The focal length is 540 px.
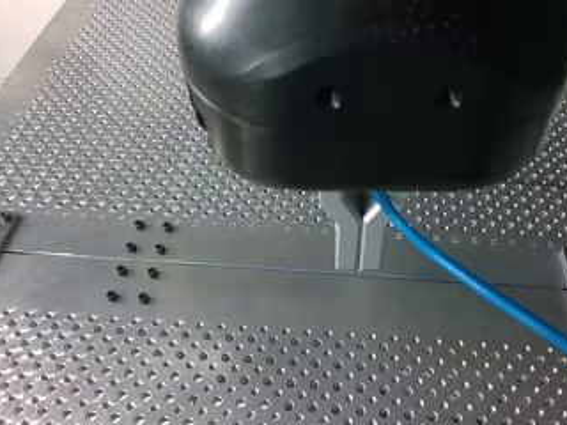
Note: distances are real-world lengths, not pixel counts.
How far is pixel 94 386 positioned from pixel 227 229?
0.658 feet

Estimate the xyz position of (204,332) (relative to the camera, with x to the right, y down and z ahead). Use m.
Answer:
(-0.072, 0.110, 0.497)

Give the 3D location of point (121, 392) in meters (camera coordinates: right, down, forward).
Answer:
(-0.137, 0.152, 0.463)

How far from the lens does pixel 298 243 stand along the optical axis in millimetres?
565

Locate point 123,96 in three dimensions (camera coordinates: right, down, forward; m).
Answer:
(-0.214, -0.155, 0.745)

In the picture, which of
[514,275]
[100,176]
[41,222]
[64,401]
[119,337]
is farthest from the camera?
[100,176]

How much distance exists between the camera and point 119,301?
52.3 cm

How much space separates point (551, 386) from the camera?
0.45 m

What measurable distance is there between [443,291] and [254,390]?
0.676 feet

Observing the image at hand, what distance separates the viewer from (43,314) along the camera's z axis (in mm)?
516

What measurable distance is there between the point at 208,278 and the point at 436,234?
0.802 ft

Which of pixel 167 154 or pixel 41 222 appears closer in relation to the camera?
pixel 41 222

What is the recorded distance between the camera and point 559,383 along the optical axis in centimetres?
45.0

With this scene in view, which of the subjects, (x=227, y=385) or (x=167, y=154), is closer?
(x=227, y=385)

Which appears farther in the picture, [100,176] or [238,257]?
[100,176]

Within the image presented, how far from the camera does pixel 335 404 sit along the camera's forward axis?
1.463 feet

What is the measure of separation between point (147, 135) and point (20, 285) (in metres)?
0.24

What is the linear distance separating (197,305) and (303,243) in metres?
0.13

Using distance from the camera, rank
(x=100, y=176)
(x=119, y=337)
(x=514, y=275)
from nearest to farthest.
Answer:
(x=119, y=337)
(x=514, y=275)
(x=100, y=176)

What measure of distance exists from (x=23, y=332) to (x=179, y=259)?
0.15 metres

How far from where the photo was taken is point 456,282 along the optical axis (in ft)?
1.72

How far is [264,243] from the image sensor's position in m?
0.57

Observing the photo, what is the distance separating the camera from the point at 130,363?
1.571 ft
